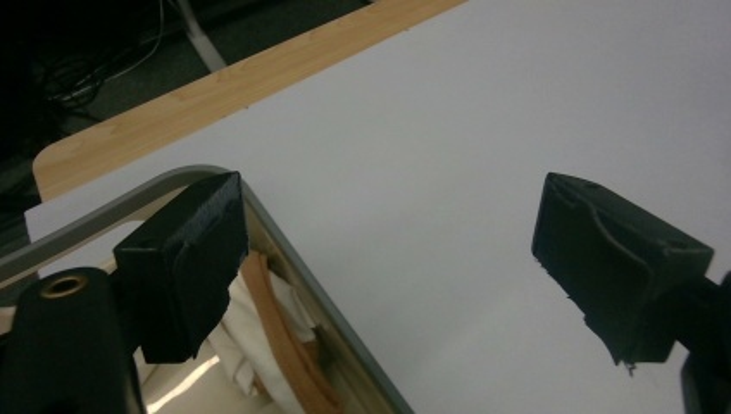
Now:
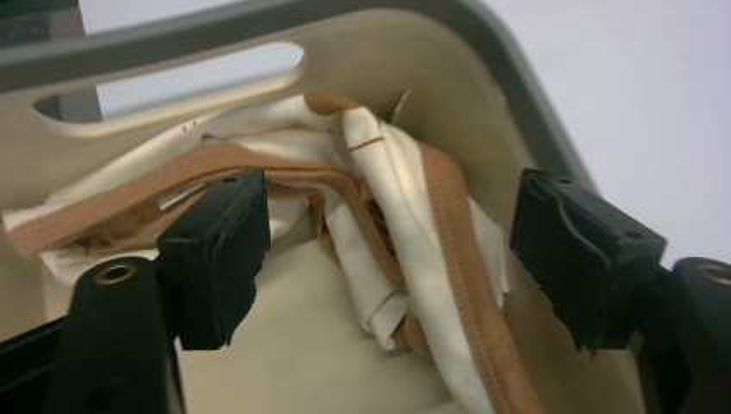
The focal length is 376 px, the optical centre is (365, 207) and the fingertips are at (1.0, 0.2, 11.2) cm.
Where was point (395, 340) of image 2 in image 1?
[256, 389]
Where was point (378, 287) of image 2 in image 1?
[234, 357]
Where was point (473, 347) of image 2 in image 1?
[281, 367]
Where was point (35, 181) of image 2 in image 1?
out of view
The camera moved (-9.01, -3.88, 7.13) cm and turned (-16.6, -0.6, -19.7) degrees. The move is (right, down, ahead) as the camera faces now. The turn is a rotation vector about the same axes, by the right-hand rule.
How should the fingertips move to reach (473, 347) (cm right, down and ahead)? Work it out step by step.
In image 1: (281, 367)
Lens distortion: small
With the camera's turn undone = (281, 367) rotated by (16.6, 0.6, 19.7) degrees = (262, 218)
Disparity in x = 262 - 473 = -211 px
Pixels from centre = 262 - 365 = -103 px
Depth = (focal length * move right - pixels from centre * move ahead) / disparity = (376 * (-9.01) - (-103) * 7.13) / (-211) = (-3387.76 - (-734.39)) / (-211) = -2653.37 / (-211) = 12.6 cm
Right of the camera = (x - centre x) * depth / focal length = (473 - 365) * 12.6 / 376 = 3.6 cm
Down from the camera = (y - centre y) * depth / focal length = (347 - 207) * 12.6 / 376 = 4.7 cm
From the fingertips = (right, down, depth) - fingertips = (3.6, 4.7, 12.6) - (1.0, 0.2, 11.2) = (2.6, 4.5, 1.4) cm
Between the fingers? no
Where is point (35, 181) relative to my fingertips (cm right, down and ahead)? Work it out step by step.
In image 1: out of view, so can't triangulate
Depth ≈ 13.5 cm
Right of the camera ≈ -12.0 cm
Down from the camera ≈ -0.9 cm
From the fingertips = (right, down, depth) - fingertips = (-12.0, -0.9, 13.5) - (1.0, 0.2, 11.2) = (-13.0, -1.1, 2.3) cm
Between the fingers? no
